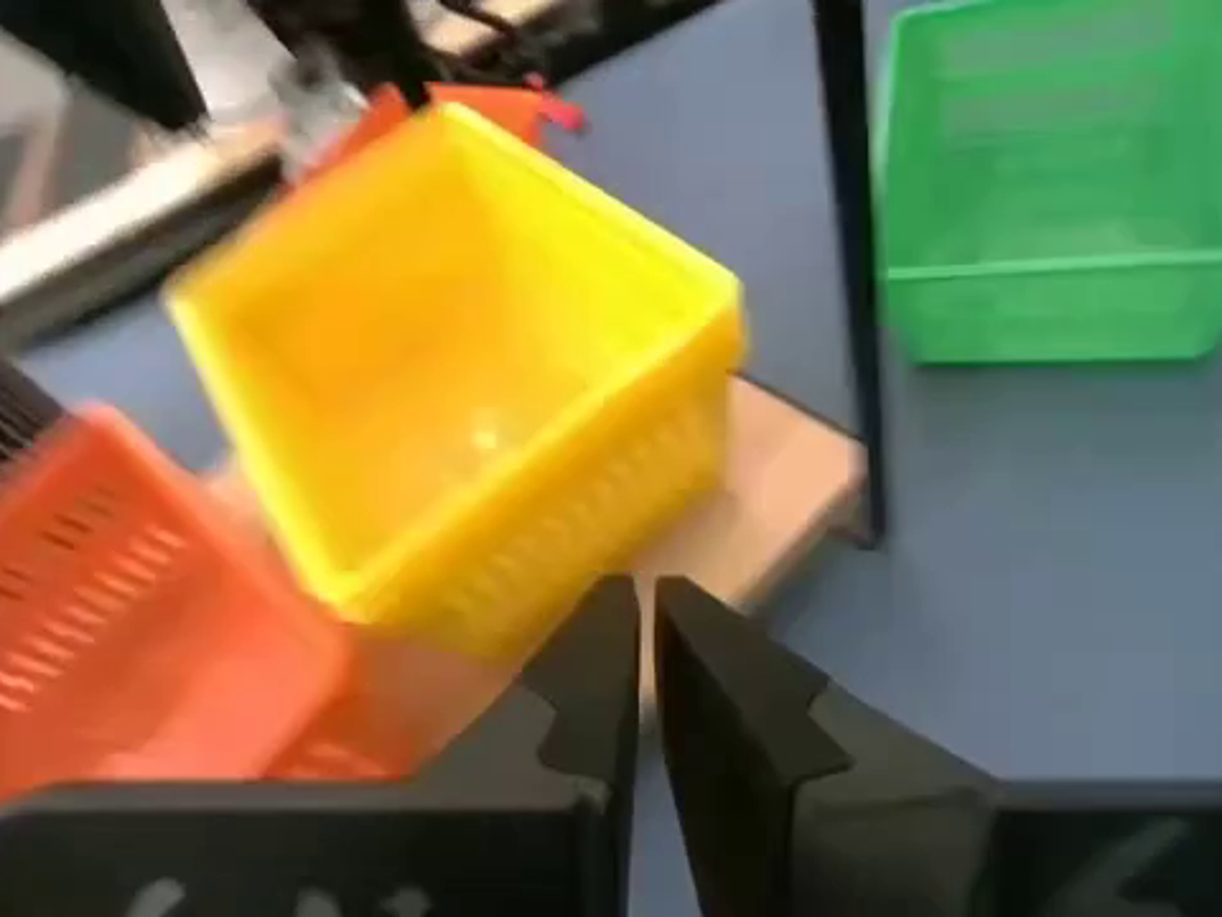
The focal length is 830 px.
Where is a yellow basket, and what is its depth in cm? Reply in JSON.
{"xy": [464, 340], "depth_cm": 30.1}
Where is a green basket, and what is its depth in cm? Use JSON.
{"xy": [1098, 194], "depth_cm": 30.9}
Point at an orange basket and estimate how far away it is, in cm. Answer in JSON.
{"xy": [90, 645], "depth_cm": 27.2}
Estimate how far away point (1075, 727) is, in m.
0.21
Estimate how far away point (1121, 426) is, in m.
0.25
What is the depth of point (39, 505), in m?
0.25
